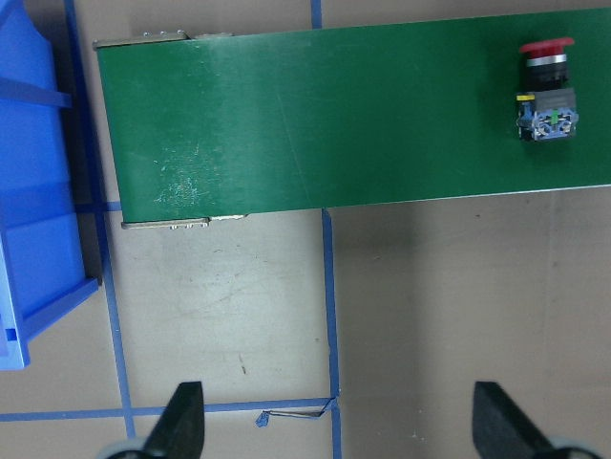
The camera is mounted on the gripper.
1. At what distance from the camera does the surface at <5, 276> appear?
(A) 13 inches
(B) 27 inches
A
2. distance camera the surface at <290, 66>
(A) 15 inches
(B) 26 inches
A
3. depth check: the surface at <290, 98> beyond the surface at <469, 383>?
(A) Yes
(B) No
B
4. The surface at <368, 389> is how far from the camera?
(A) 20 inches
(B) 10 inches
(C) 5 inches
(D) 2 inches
A
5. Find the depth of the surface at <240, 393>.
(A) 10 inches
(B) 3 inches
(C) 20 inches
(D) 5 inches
C
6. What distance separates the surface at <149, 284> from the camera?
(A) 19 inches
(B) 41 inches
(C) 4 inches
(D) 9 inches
A
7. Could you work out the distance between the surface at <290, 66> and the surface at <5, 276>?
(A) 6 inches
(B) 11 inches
B
